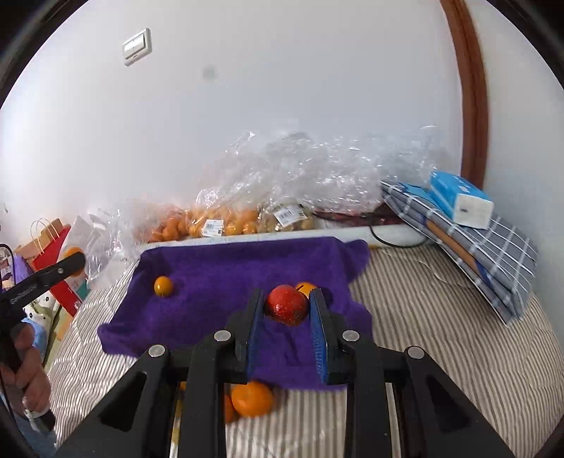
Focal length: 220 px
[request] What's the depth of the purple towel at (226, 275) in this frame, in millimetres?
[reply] Estimated at 332 millimetres.
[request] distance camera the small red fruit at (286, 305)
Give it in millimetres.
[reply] Its depth is about 109 millimetres.
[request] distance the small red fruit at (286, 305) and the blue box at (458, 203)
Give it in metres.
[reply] 0.338 metres or so.
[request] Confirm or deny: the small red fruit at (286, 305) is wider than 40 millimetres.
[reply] no
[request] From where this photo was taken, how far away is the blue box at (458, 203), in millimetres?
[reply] Around 269 millimetres.
